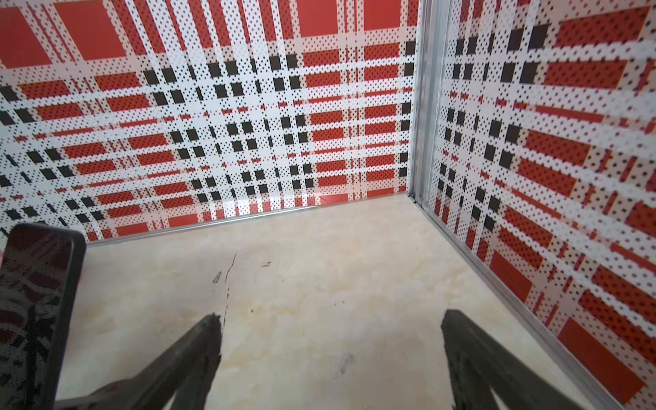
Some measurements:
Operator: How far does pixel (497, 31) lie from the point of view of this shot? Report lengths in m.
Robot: approx. 0.307 meters
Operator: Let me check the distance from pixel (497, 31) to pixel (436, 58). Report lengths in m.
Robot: approx. 0.120 meters
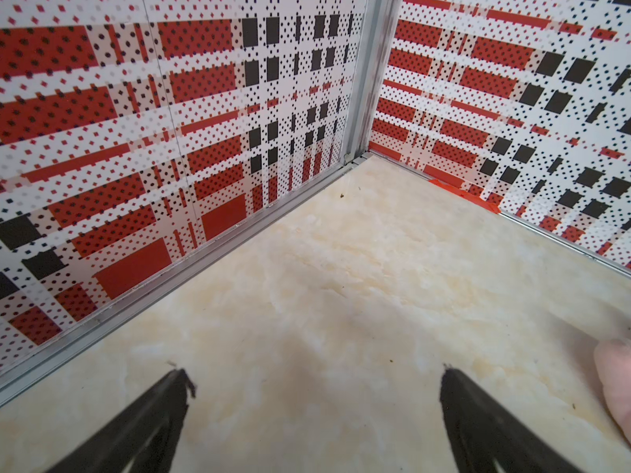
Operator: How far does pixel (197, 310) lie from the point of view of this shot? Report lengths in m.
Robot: approx. 0.236 meters
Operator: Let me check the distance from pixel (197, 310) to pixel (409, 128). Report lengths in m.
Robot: approx. 0.419 meters
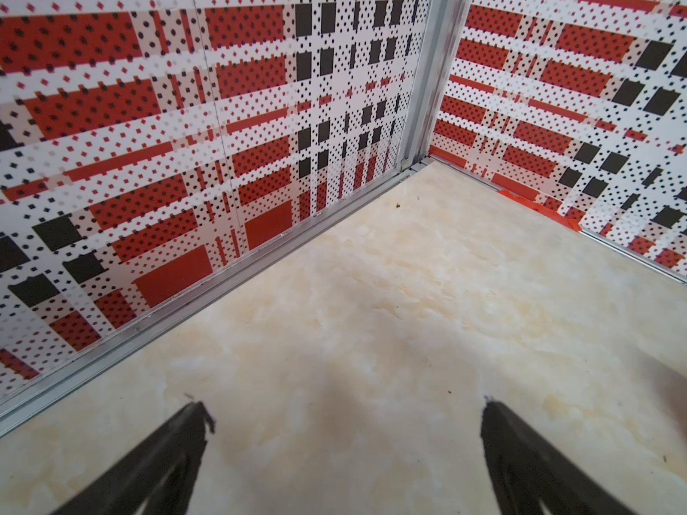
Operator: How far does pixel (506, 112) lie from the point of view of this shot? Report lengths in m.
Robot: approx. 0.404 meters
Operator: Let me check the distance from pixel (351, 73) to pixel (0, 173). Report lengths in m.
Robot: approx. 0.303 meters
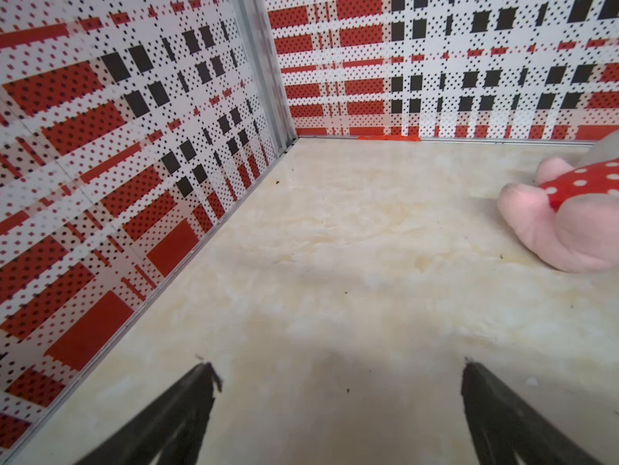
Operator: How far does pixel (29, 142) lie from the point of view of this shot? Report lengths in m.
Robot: approx. 0.243 meters
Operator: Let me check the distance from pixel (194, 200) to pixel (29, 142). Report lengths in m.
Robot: approx. 0.167 meters
